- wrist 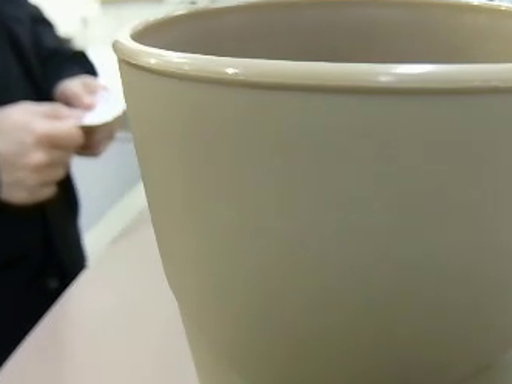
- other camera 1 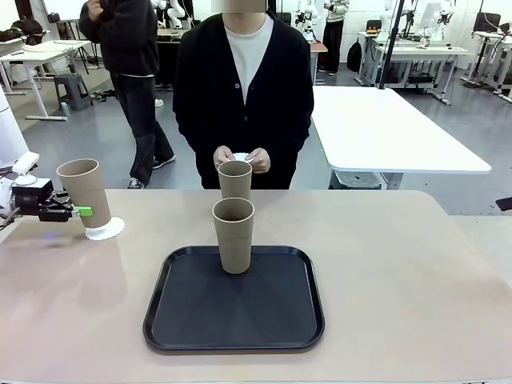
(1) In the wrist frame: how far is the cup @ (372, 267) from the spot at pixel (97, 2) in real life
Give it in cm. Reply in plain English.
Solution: The distance of the spot at pixel (97, 2) from the cup @ (372, 267) is about 451.8 centimetres.
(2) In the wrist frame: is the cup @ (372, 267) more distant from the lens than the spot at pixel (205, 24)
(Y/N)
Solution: N.
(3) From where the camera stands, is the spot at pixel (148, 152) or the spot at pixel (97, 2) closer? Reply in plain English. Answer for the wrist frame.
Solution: Weighing the spot at pixel (148, 152) against the spot at pixel (97, 2) for camera distance, the nearer is the spot at pixel (148, 152).
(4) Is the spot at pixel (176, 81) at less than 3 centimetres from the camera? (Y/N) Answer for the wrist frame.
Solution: N.
